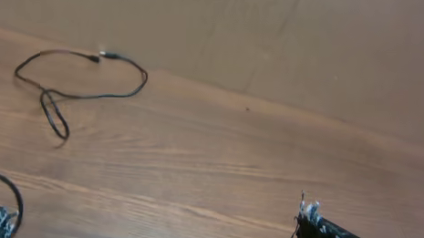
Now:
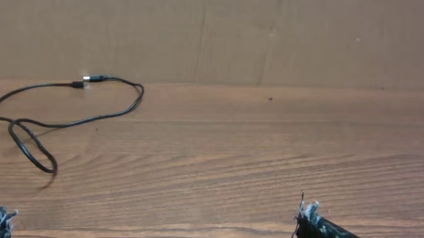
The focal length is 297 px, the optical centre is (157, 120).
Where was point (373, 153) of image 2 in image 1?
[304, 176]
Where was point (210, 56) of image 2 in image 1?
[210, 60]
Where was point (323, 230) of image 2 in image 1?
on the gripper
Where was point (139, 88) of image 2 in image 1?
[144, 75]
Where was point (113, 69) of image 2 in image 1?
[126, 50]
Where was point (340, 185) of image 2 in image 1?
[267, 195]
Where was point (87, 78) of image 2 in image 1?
[103, 54]
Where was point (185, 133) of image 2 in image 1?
[170, 126]
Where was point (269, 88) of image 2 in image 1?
[251, 99]
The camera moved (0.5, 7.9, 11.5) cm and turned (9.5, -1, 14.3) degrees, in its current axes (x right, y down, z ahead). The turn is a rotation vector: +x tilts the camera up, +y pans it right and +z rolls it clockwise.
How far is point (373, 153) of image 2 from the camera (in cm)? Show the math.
Match in image 1: (304, 176)
Lens distortion: small
Without the rotation = (304, 176) rotated by (-9.5, 1, -14.3) degrees = (332, 188)
Disparity in x = 332 - 373 = -41 px
Pixels from centre = 332 - 157 = 175 px
Depth = (focal length * move right - pixels from centre * move ahead) / disparity = (297 * 0.5 - 175 * 11.5) / (-41) = (148.5 - 2012.5) / (-41) = -1864 / (-41) = 45.5 cm
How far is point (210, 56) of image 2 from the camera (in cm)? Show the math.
Match in image 1: (210, 60)
Lens distortion: small
Without the rotation = (210, 60) rotated by (-9.5, 1, -14.3) degrees = (204, 98)
Disparity in y = 98 - 56 = 42 px
Pixels from centre = 98 - 120 = -22 px
Depth = (focal length * move down - pixels from centre * move ahead) / disparity = (297 * 7.9 - (-22) * 11.5) / 42 = (2346.3 - (-253)) / 42 = 2599.3 / 42 = 61.9 cm
